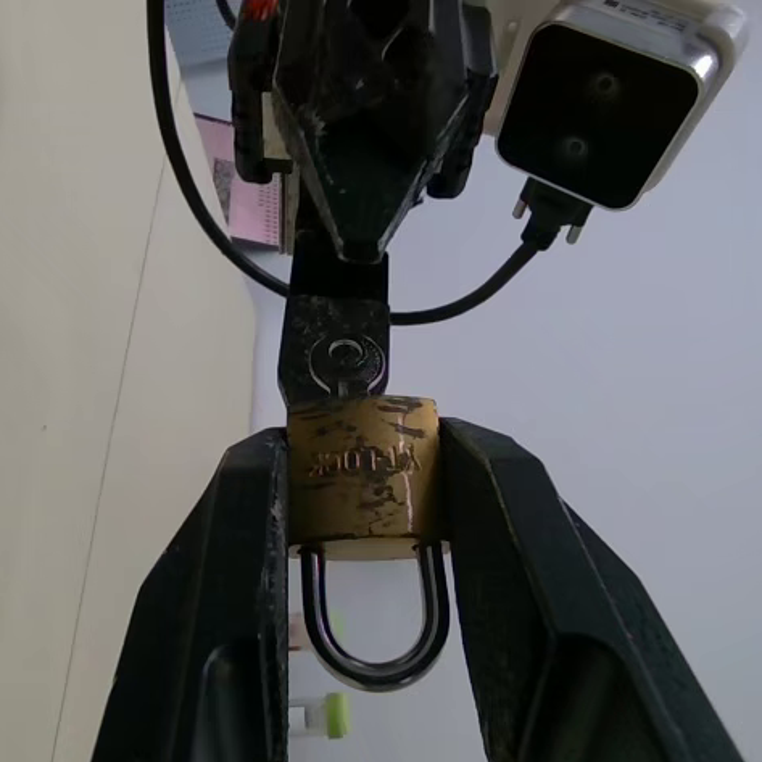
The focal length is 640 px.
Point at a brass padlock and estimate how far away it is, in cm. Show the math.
Pixel: (363, 471)
Endpoints: (362, 398), (365, 539)
Size in the image = sqrt((365 - 362)^2 + (539 - 398)^2) = 141 px
True size ≈ 2.1 cm
Distance from the camera = focal length * true size / size in the image = 640 * 2.1 / 141 = 9.5 cm
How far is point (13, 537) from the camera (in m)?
0.289
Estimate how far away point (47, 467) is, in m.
0.326
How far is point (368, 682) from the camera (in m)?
0.093
